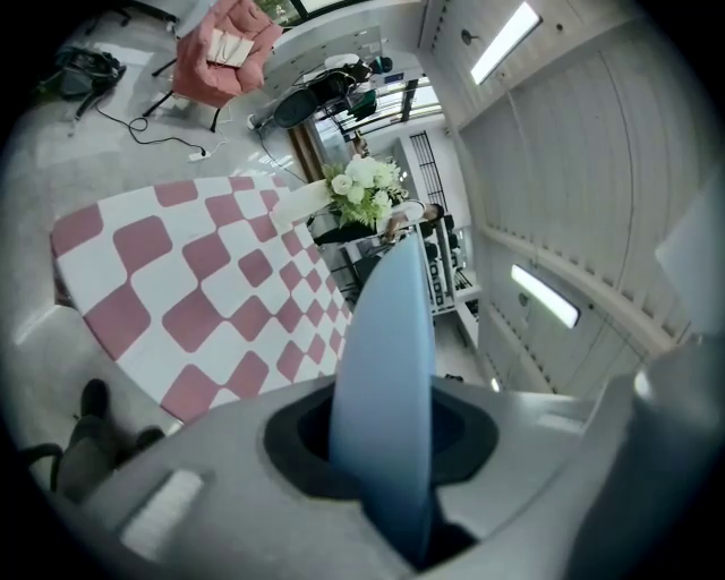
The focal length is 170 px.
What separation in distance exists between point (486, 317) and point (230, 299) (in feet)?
15.830

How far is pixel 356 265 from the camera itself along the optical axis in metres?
2.299

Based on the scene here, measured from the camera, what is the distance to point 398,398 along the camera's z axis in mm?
67

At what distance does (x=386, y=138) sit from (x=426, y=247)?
5.067m

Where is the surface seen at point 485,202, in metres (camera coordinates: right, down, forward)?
(2.203, -1.671, 2.749)

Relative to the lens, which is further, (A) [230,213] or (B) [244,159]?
(B) [244,159]

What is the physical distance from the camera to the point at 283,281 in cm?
42.1

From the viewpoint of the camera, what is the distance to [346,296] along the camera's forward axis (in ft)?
8.762

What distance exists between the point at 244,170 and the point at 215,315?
67.72 inches

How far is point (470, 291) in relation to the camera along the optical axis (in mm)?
3671

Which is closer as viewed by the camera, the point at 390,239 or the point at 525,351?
the point at 390,239

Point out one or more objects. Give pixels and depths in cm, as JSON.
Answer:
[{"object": "plate", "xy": [387, 407], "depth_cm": 6.6}]

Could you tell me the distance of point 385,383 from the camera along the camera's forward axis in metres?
0.071

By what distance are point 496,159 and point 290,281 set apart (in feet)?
10.642

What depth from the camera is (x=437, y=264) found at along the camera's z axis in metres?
3.087

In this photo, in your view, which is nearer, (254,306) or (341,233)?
(254,306)

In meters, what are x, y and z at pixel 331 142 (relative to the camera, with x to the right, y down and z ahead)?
(-0.937, -3.413, 3.214)

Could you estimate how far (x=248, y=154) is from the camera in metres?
1.211
